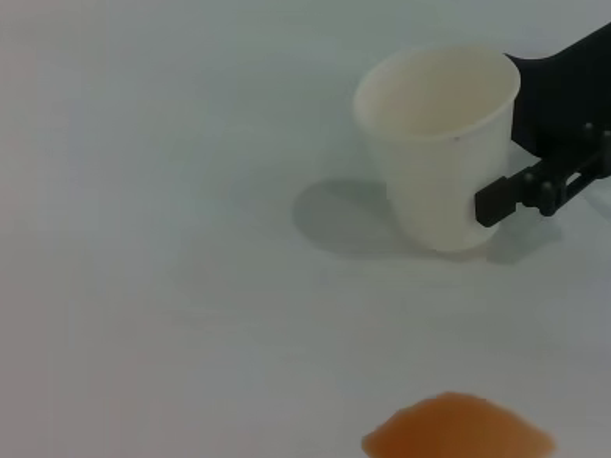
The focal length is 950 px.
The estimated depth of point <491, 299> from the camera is 438 mm.
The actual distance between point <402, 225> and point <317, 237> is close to 43 mm.
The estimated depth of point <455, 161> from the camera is 413 mm.
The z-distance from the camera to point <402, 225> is 465 mm.
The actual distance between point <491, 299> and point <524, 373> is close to 47 mm.
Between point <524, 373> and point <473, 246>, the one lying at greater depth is point <473, 246>.
